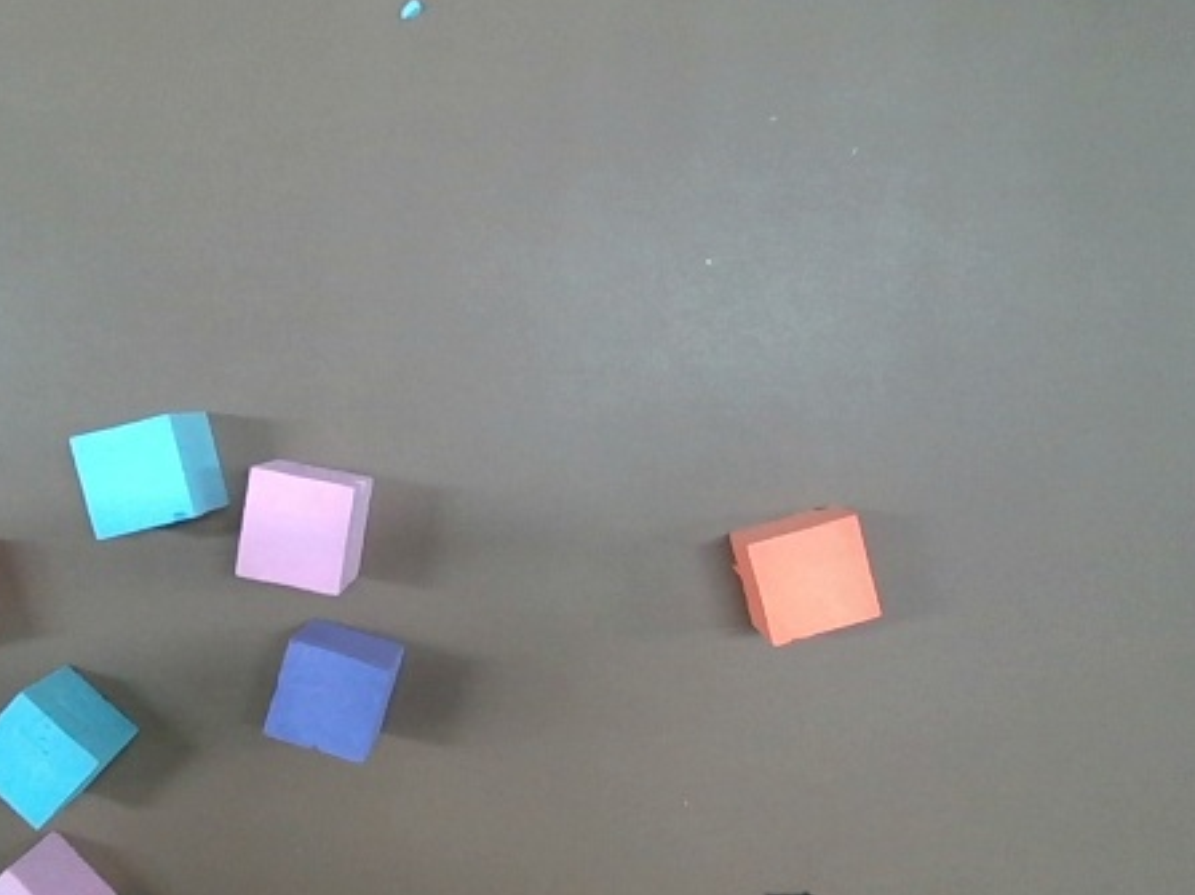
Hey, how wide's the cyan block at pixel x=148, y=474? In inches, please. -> 3.1
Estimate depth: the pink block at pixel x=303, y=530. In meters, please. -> 0.568
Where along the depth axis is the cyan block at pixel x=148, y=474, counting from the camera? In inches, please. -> 22.3
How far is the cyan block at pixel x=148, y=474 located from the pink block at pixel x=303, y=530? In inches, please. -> 3.6
